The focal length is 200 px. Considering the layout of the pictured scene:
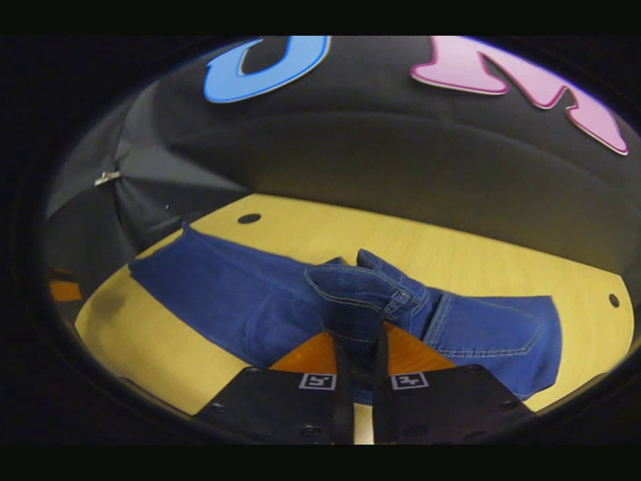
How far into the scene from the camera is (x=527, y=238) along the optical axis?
0.22 m

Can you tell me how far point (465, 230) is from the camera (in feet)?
1.01

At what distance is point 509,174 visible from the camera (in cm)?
17.8

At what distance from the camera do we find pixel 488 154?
0.18 metres

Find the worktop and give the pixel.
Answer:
[485,260]
